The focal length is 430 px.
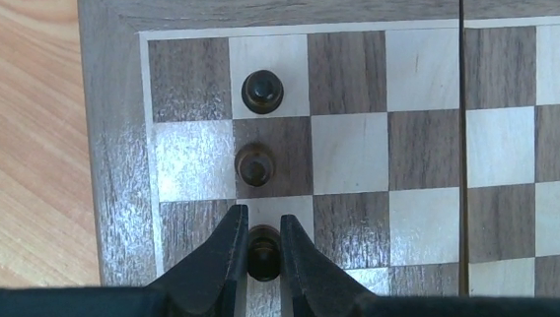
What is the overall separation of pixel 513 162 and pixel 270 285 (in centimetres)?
10.8

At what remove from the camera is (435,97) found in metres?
0.166

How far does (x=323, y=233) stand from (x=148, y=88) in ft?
0.287

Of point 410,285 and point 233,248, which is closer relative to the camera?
point 233,248

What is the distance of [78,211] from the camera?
0.185 meters

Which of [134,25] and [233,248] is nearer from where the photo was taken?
[233,248]

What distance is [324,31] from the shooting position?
162mm

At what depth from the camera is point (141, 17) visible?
157 mm

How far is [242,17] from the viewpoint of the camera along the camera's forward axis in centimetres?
15.9

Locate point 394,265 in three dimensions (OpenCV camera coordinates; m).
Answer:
(0.046, 0.043, 0.170)

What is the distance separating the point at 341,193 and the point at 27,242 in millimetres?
140

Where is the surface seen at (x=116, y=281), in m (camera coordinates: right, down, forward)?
(-0.064, 0.048, 0.164)

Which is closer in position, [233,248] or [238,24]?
[233,248]

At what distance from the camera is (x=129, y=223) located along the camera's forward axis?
0.533 feet

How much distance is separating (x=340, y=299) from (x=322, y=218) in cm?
9.2

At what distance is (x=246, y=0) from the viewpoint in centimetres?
15.9

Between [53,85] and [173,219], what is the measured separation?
0.080m

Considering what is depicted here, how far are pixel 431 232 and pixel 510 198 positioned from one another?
3.5 cm

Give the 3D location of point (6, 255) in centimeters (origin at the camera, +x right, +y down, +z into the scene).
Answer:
(-12.2, 4.3, 18.4)

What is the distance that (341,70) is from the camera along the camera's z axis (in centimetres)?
16.3

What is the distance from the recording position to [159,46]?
0.158 m
